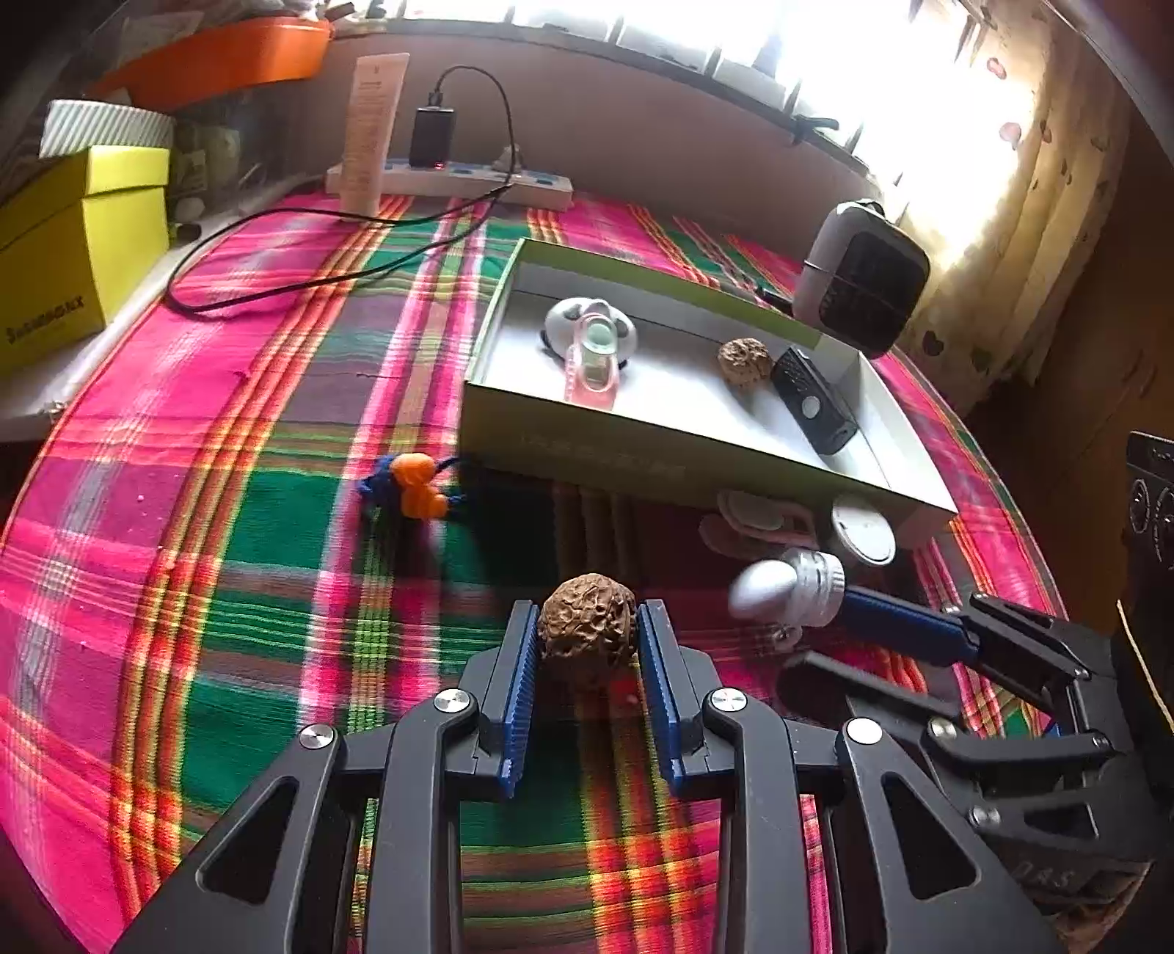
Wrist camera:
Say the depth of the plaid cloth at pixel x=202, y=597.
9.9 cm.
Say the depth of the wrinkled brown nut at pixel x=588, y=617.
10.7 cm.
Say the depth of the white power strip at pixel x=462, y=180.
34.4 cm.
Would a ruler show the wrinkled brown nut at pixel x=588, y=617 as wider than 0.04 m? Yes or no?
No.
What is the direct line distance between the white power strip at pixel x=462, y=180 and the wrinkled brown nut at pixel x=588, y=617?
42.6 cm.
